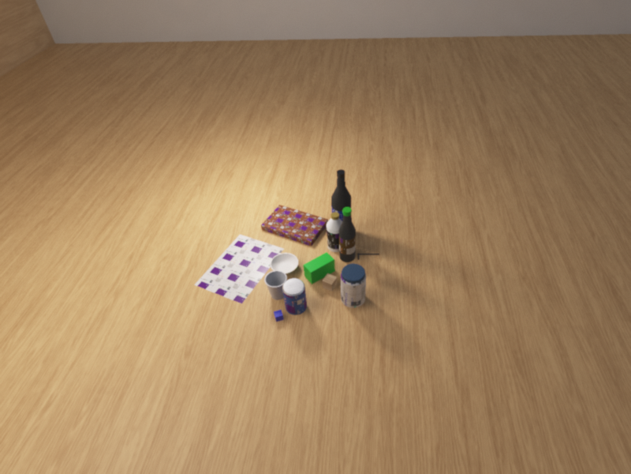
**Question:** Less than 2 metres between the lens and the block at 319,268? Answer yes or no.
**Answer:** yes

**Question:** Kindly provide the distance between the bottle at 347,237 and the block at 319,268. (in m)
**Answer:** 0.15 metres

**Question:** Length of the straight line joining the box at 295,225 and the spot at 204,284 (m)?
**Answer:** 0.43 metres

**Question:** Estimate the distance from the camera to the spot at 554,361. (in m)
**Answer:** 1.23 metres

**Question:** depth of the bottle at 347,237
(in m)
**Answer:** 1.48 metres

